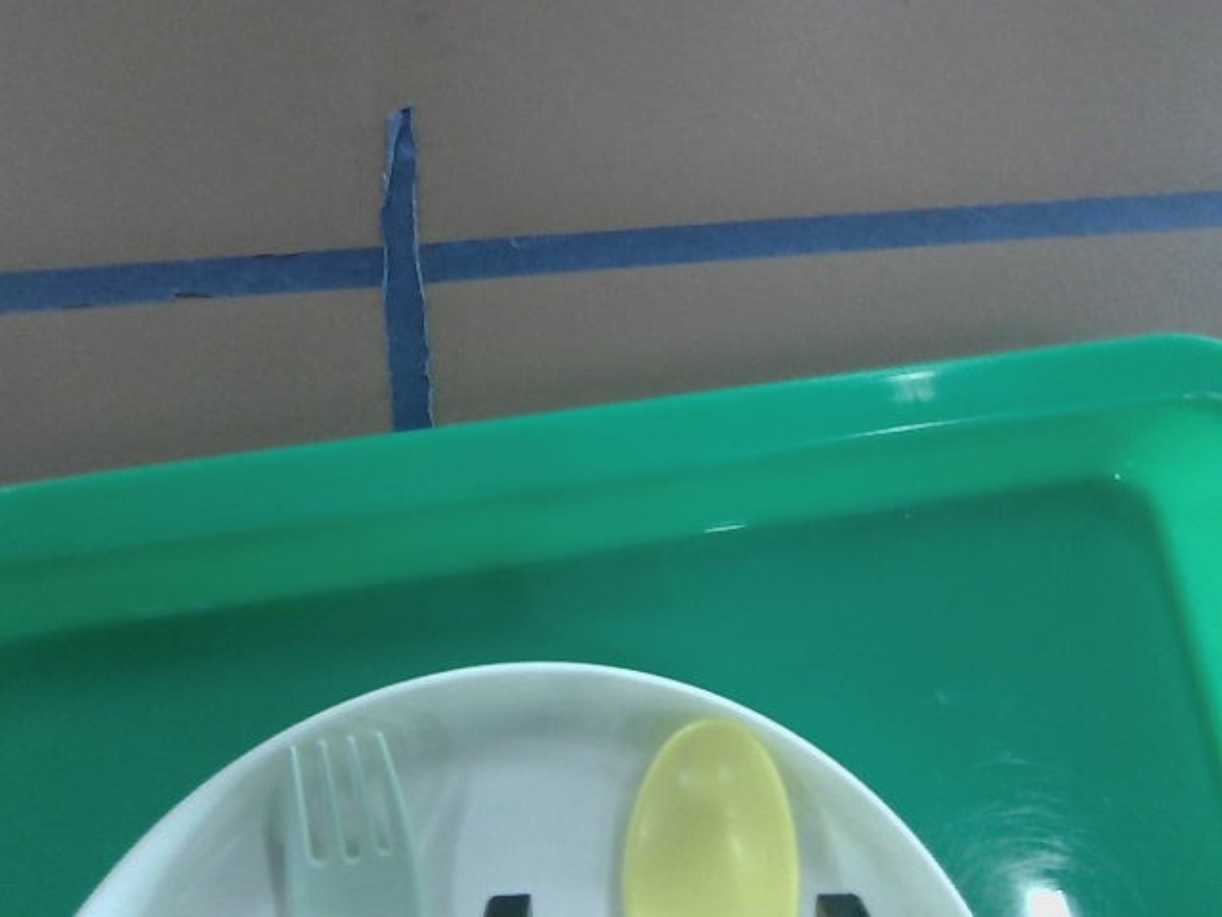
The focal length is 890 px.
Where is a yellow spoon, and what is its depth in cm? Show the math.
Position in the image: (711, 851)
Edges: (632, 817), (791, 817)
Span in pixels = 791 - 632 = 159 px
Real span ≈ 3.1 cm
Distance = focal length * real span / span in pixels = 890 * 3.1 / 159 = 17.4 cm
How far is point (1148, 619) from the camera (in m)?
0.202
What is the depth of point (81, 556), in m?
0.156
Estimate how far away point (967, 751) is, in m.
0.193
